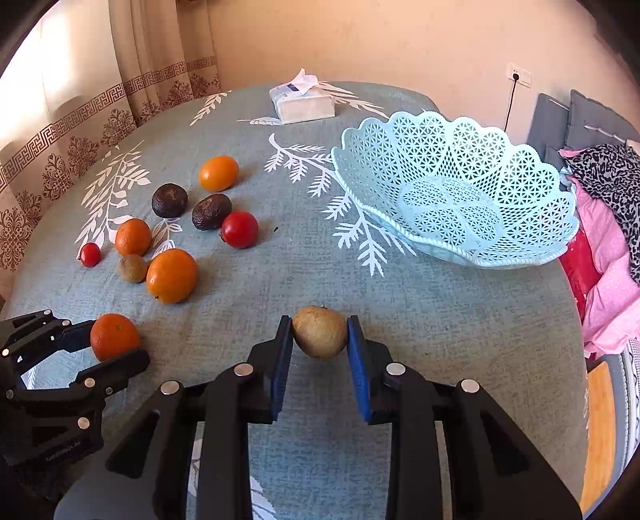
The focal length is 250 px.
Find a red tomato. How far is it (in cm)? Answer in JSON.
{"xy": [239, 232], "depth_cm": 17.8}
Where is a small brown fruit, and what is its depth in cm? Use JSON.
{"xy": [319, 327], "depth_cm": 10.8}
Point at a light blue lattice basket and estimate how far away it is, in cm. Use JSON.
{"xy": [470, 197], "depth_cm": 20.2}
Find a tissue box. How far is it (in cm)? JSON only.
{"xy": [294, 107], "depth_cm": 33.3}
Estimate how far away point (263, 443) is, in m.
0.100
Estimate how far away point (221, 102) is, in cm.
46.2
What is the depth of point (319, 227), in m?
0.199
